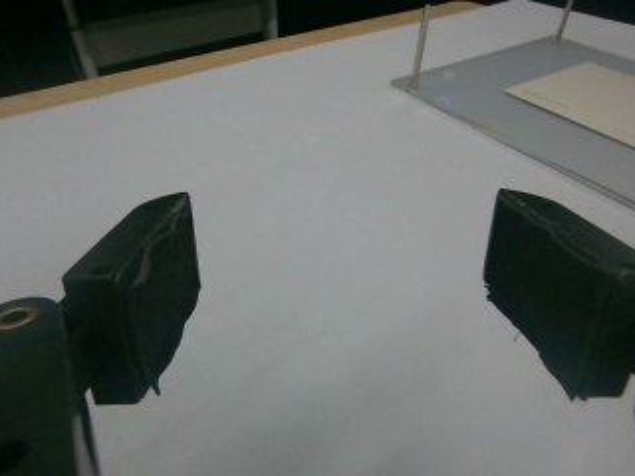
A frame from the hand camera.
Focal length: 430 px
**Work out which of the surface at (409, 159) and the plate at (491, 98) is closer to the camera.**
I'd say the surface at (409, 159).

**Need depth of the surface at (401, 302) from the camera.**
Around 19.8 cm.

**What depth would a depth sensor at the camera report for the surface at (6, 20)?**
It's roughly 133.3 cm from the lens.

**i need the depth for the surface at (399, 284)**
The surface at (399, 284) sits about 20.7 cm away.

